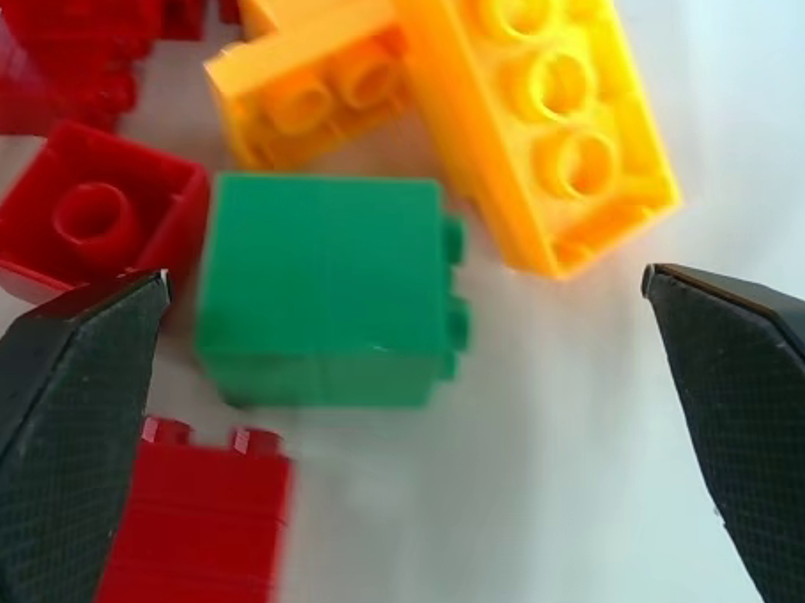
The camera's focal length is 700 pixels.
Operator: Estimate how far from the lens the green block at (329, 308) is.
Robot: The green block at (329, 308) is at a depth of 103 millimeters.
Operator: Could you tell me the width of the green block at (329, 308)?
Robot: The span of the green block at (329, 308) from edge to edge is 38 millimeters.
